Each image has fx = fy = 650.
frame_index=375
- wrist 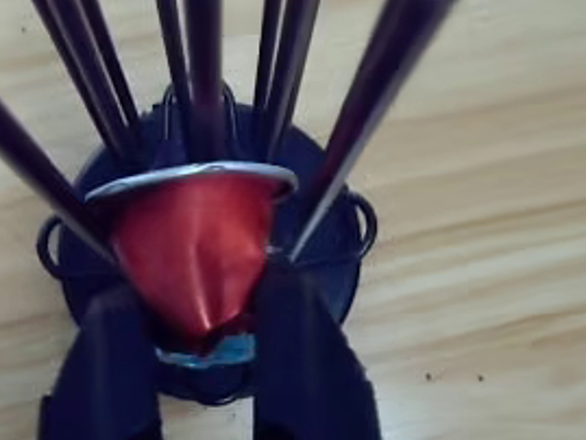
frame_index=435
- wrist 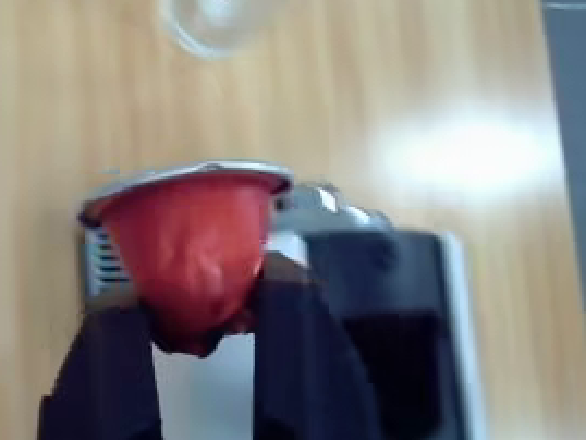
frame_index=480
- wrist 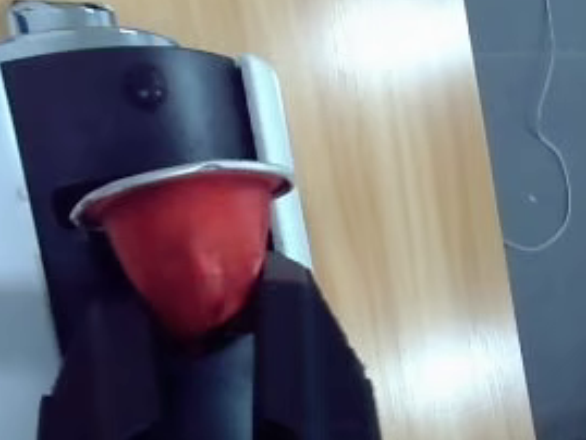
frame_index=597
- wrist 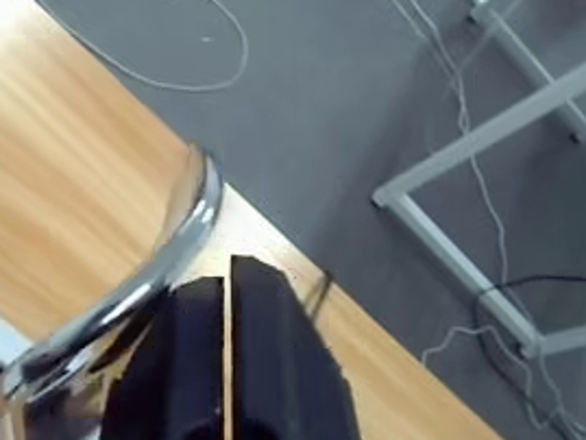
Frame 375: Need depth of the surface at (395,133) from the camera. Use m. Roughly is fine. 0.26 m.
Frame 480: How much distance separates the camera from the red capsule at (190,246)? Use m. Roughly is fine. 0.11 m.
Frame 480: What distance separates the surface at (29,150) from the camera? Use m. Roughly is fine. 0.11 m.
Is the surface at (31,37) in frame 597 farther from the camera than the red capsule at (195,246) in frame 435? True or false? True.
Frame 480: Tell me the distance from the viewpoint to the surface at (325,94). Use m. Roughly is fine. 0.43 m.
